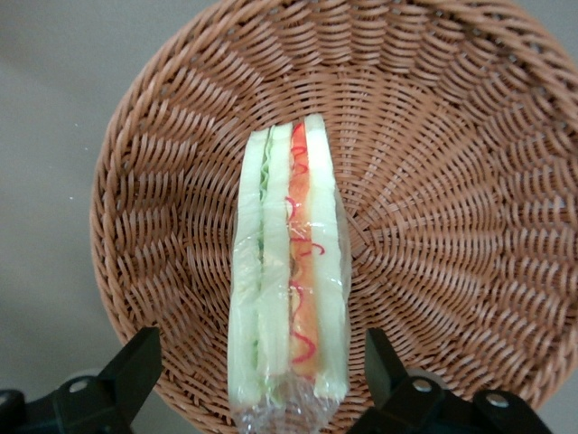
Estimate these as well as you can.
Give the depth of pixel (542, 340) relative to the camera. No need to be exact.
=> Maybe 21 centimetres.
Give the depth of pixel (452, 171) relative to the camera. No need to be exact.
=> Maybe 22 centimetres.
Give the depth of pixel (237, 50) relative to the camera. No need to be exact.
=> Maybe 19 centimetres.
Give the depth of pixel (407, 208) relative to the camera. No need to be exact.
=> Maybe 23 centimetres.
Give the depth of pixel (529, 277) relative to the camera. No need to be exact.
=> Maybe 22 centimetres.
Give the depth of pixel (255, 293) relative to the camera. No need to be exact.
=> Maybe 15 centimetres.
